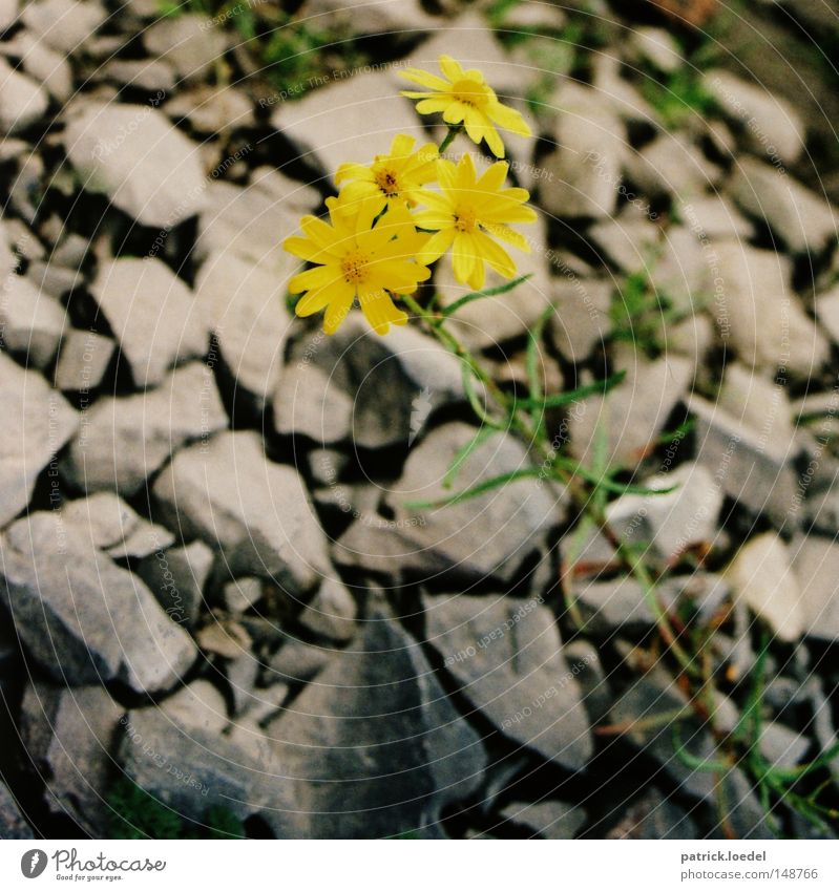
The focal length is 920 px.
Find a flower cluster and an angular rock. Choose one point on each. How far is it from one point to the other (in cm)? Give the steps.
Flower cluster: pixel (414, 211), depth ~ 17.7 cm
Angular rock: pixel (375, 743), depth ~ 20.5 cm
Difference in the image plane ~ 11.1 cm
Depth difference = 20.5 - 17.7 = 2.8 cm
Total distance = sqrt(difference in the image plane**2 + depth difference**2) = sqrt(11.1**2 + 2.8**2) = 11.4 cm
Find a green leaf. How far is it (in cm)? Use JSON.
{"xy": [477, 489], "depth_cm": 19.7}
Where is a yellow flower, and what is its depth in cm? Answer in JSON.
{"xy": [357, 262], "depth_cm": 17.5}
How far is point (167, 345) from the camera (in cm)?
20.3
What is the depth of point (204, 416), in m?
0.20
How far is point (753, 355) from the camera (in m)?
0.22
